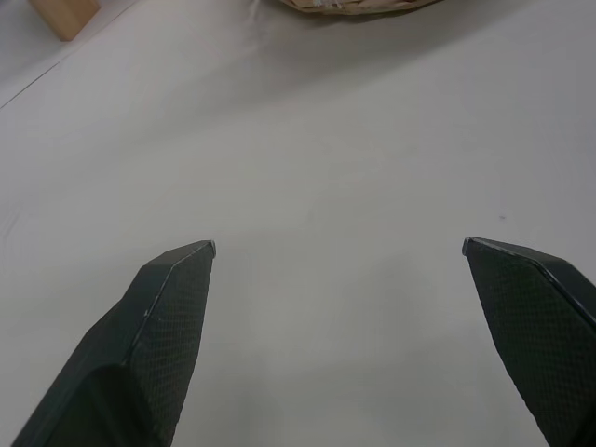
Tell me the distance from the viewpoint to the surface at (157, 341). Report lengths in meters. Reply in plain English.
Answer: Close to 0.064 metres.
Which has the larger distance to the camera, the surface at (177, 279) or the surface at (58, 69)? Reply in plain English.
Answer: The farther one is the surface at (58, 69).
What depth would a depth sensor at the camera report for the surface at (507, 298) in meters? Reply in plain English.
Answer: Looks like 0.082 metres.
